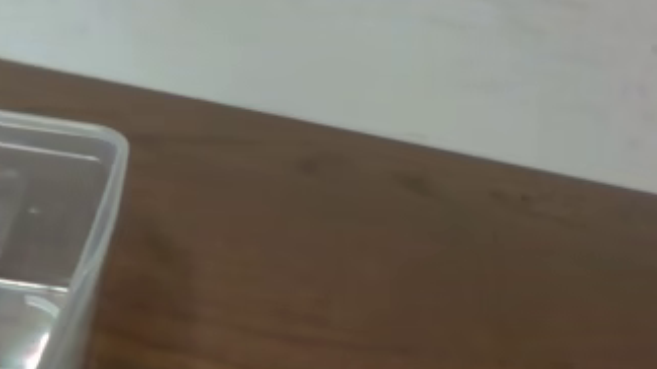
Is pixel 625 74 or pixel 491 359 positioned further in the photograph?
pixel 625 74

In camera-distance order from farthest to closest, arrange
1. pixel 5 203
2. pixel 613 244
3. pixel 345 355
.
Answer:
pixel 613 244, pixel 345 355, pixel 5 203

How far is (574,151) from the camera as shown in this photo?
620 mm

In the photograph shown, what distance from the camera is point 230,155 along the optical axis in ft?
1.747

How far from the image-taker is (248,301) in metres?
0.379

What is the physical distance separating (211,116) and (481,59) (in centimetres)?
23.8

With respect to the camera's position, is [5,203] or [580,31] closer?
[5,203]

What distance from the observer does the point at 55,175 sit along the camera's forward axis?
0.313 metres

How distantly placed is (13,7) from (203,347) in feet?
1.269

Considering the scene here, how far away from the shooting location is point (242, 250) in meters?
0.423

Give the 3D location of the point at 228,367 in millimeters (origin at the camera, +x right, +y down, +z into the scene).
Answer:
(-52, 94, 331)

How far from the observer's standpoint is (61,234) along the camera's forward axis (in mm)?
331

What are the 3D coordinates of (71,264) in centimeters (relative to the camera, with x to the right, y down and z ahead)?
(-13.8, 4.3, 34.0)

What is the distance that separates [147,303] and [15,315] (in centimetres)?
7.0

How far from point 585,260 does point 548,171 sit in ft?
0.459

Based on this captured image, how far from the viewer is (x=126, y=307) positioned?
0.351 metres

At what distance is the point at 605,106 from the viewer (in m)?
0.598

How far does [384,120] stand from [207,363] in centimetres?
33.1

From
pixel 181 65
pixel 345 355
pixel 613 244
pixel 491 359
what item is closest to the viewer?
pixel 345 355

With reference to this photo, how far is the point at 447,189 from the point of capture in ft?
1.863

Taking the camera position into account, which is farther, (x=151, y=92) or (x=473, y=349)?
(x=151, y=92)

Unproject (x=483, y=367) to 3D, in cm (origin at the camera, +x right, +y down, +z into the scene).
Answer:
(8.6, 10.4, 37.9)

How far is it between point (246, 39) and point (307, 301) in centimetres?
26.8
